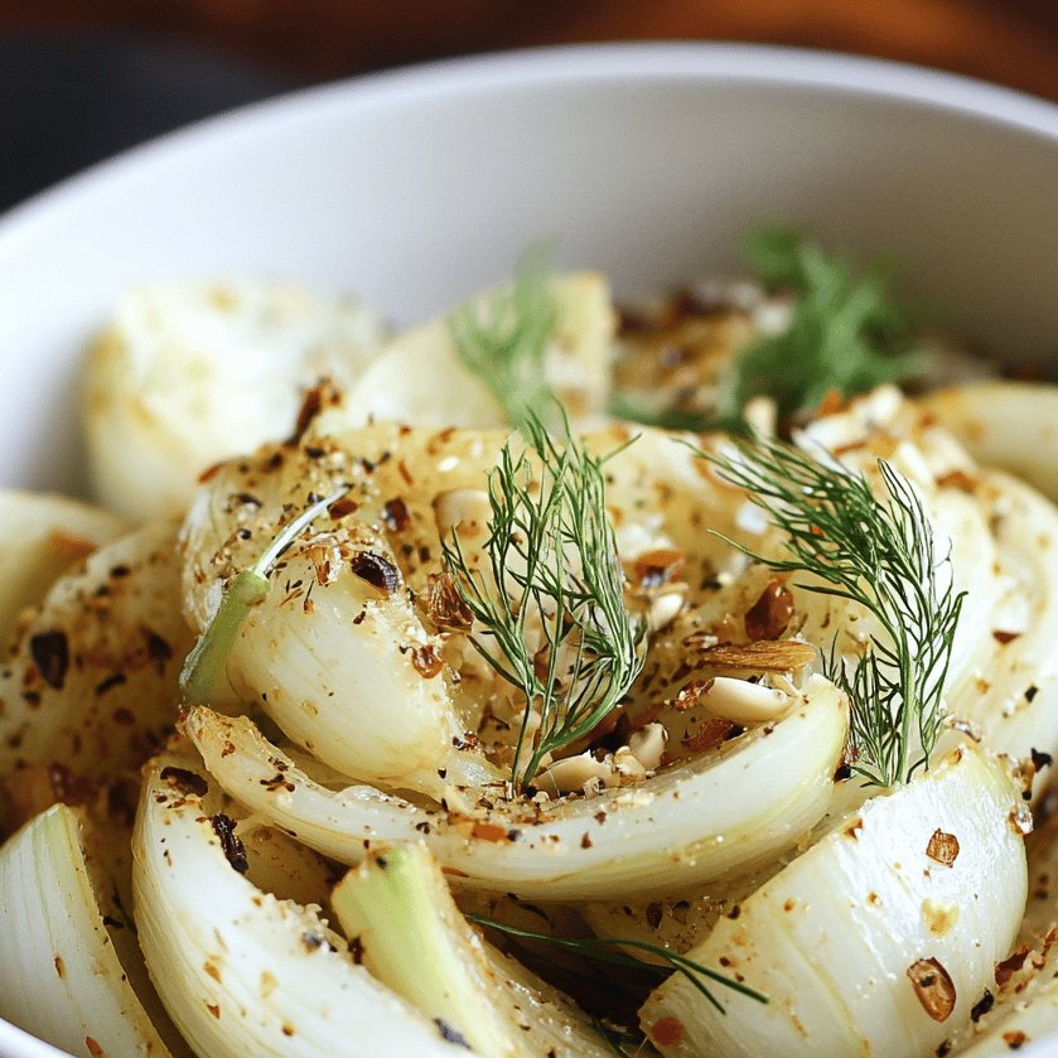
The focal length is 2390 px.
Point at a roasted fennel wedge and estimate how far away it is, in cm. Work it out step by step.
Location: (566, 832)
Edges: (240, 802), (824, 807)
Span in the image = √((824 - 240)² + (807 - 802)²) = 584 px
Real span ≈ 6.5 cm
Distance from the camera = focal length · real span / span in the image = 2390 · 6.5 / 584 = 26.6 cm
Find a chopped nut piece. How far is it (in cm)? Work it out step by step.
Location: (762, 656)
Edges: (704, 657), (815, 655)
Span in the image = √((815 - 704)² + (657 - 655)²) = 111 px
Real span ≈ 1.3 cm
Distance from the camera = focal length · real span / span in the image = 2390 · 1.3 / 111 = 28.0 cm
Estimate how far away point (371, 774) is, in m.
0.276
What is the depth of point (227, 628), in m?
0.279
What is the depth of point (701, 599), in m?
0.301
